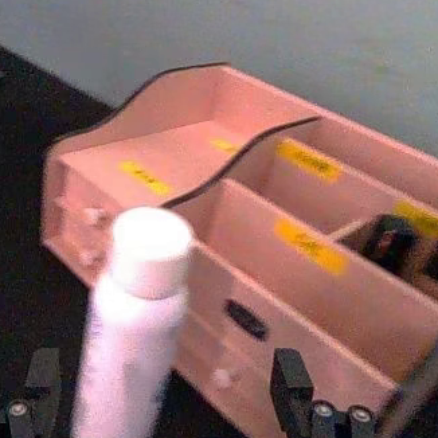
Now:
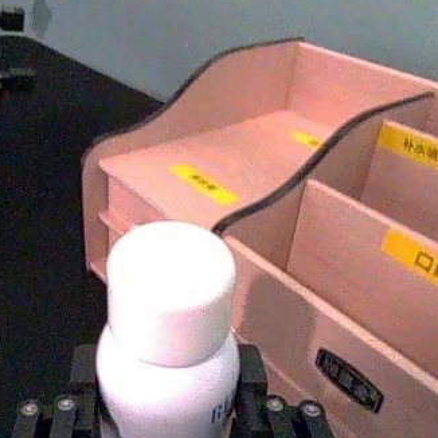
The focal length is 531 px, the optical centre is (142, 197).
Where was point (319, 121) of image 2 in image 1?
[235, 131]
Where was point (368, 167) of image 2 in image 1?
[270, 170]
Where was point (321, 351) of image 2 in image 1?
[230, 301]
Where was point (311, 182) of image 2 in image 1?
[227, 180]
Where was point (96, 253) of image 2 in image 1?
[50, 230]
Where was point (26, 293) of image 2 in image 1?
out of view
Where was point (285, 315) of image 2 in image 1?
[205, 275]
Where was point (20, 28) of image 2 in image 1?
out of view
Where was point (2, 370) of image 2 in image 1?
out of view
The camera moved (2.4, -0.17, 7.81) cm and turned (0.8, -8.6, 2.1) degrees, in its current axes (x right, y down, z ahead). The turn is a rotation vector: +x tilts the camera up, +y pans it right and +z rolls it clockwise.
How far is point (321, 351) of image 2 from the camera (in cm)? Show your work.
Same point in image 1: (230, 301)
Lens distortion: small
Without the rotation = (230, 301) rotated by (-0.8, 8.6, -2.1) degrees = (319, 308)
Disparity in y = 308 - 351 = -43 px
Pixels from centre = 308 - 197 = 111 px
Depth = (focal length * move down - pixels from centre * move ahead) / disparity = (531 * (-0.17) - 111 * 7.81) / (-43) = (-90.27 - 866.91) / (-43) = -957.18 / (-43) = 22.3 cm
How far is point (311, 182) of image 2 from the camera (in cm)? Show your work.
Same point in image 1: (227, 180)
Lens distortion: small
Without the rotation = (227, 180) rotated by (-0.8, 8.6, -2.1) degrees = (311, 182)
Disparity in x = 311 - 311 = 0 px, too small to triangulate
Depth by eye: about 27.1 cm
